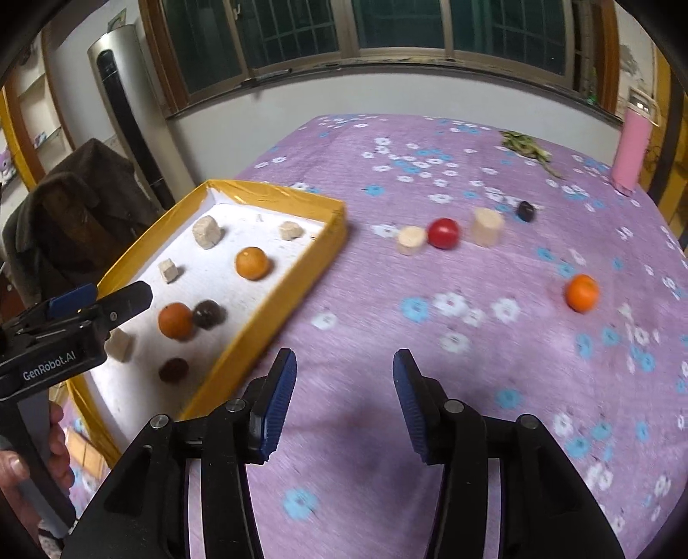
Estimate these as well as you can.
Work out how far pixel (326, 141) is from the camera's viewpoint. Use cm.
43.7cm
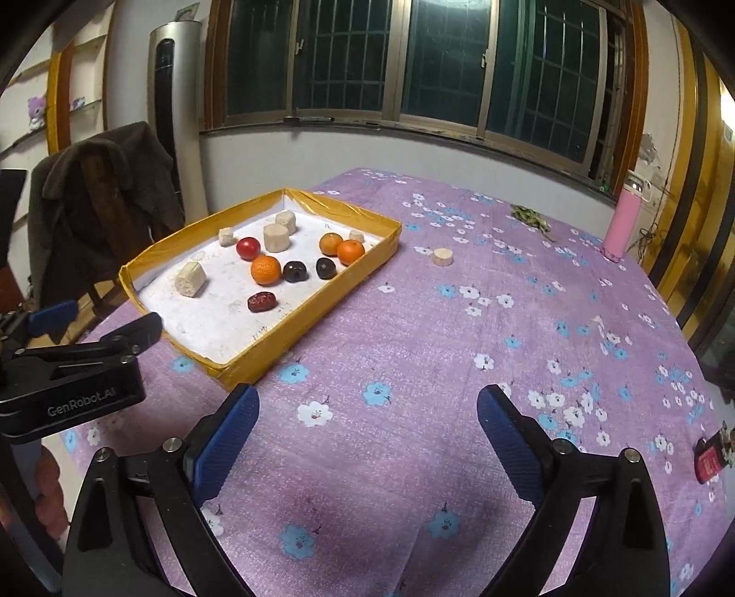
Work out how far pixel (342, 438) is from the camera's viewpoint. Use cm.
18.4cm
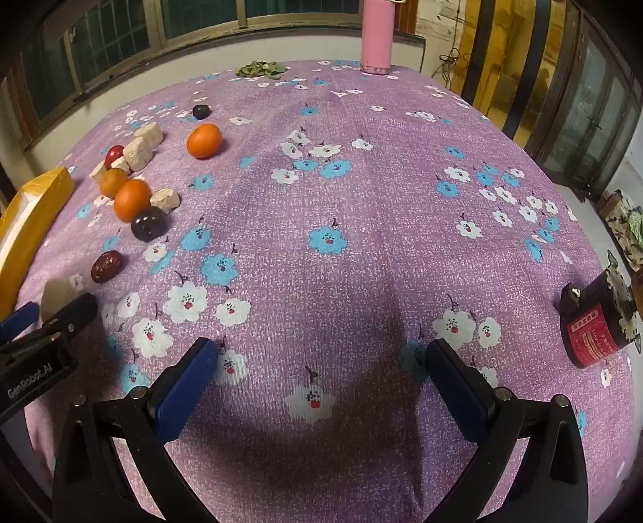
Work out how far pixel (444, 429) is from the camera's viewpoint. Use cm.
8.4cm
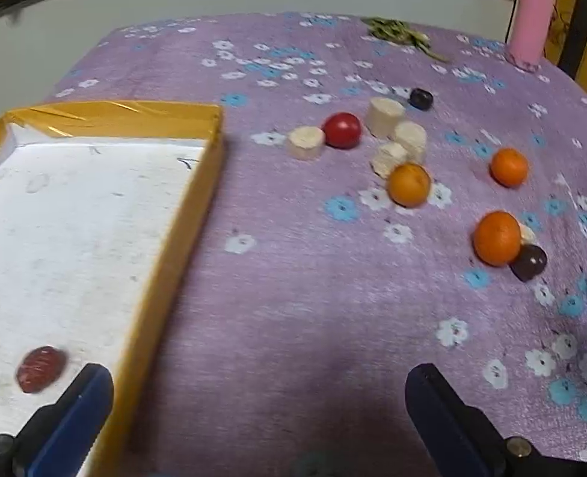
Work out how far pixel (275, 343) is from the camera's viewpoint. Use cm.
18.4cm
